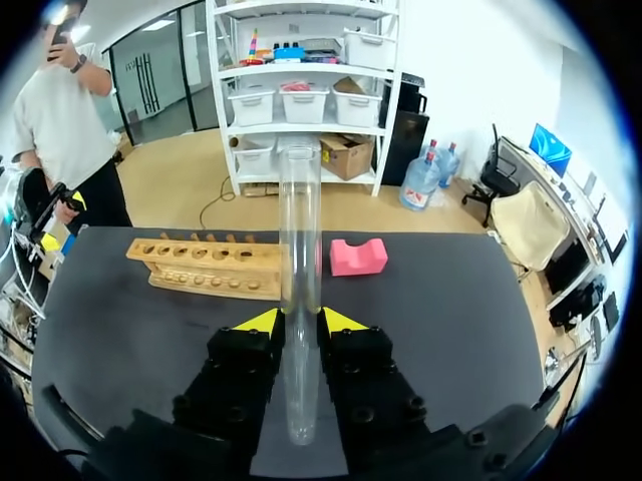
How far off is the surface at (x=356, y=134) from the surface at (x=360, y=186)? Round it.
I'd say 0.5 metres.

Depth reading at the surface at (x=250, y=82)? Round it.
It's about 1.4 metres away.

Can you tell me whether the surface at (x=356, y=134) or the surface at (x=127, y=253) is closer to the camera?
The nearer one is the surface at (x=127, y=253).

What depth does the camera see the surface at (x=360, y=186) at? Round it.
Its depth is about 1.8 metres.

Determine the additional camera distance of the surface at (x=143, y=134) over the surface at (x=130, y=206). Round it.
Looks like 1.1 metres.

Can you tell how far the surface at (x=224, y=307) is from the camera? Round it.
Approximately 0.3 metres.

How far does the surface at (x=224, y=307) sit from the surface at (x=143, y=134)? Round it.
About 4.2 metres apart.

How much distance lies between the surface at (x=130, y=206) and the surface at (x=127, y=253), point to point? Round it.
The distance is about 2.1 metres.

